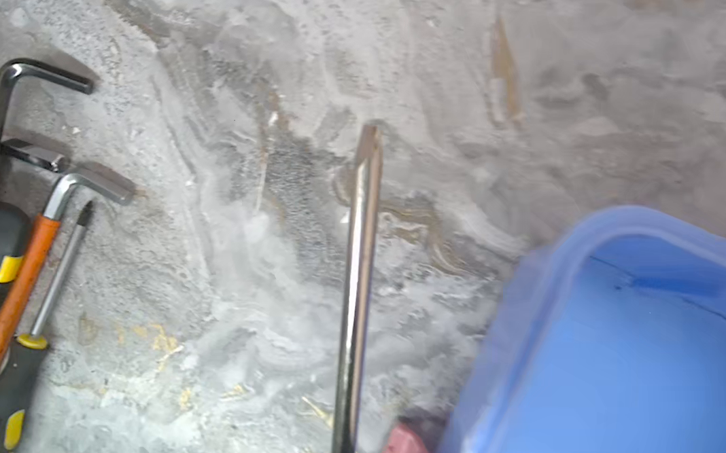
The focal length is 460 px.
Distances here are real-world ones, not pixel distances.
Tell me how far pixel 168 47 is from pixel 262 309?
0.459 ft

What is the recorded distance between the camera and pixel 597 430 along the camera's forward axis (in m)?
0.21

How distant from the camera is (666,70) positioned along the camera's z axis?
22.1 cm

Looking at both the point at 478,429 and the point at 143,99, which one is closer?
the point at 478,429

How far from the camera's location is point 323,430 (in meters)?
0.22

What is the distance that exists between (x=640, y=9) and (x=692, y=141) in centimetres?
6.1

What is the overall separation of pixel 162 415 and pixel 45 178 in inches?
5.44

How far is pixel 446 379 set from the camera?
0.724ft

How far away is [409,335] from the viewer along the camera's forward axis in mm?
223

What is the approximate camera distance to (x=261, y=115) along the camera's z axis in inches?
9.17

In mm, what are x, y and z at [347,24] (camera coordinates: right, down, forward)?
(-9, -95, 232)

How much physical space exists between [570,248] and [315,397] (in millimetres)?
138

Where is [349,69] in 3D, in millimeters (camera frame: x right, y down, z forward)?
(-9, -74, 231)

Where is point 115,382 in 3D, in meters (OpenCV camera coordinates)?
(-0.134, 0.079, 0.232)

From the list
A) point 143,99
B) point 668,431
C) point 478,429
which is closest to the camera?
point 478,429

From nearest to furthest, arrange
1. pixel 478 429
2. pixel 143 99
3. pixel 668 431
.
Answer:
pixel 478 429, pixel 668 431, pixel 143 99

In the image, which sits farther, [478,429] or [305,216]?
[305,216]

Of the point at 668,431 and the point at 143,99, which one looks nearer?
the point at 668,431

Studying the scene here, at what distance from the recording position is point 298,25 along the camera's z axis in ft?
0.77

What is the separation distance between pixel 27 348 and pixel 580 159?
0.949 ft

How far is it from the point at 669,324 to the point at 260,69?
0.22 m

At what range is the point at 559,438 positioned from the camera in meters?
0.21

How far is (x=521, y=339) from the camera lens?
5.84 inches
